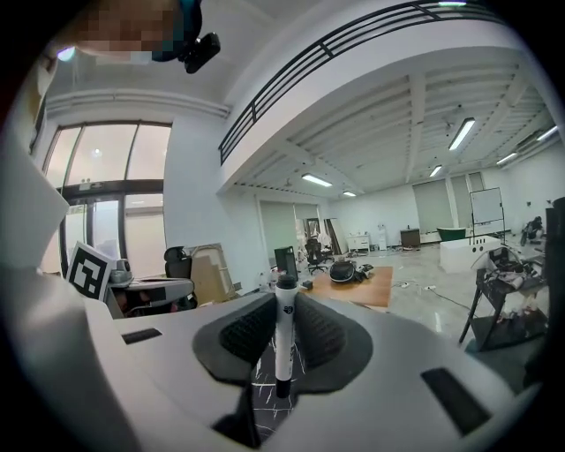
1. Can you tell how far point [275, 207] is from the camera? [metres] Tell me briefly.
The camera is 4.62m from point [275, 207].
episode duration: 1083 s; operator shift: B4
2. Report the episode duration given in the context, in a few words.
1083 s
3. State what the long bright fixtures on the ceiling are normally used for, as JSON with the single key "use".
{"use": "lighting the room"}
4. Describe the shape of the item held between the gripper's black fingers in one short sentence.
It is a long, thin cylinder.
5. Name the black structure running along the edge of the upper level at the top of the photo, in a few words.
A metal railing
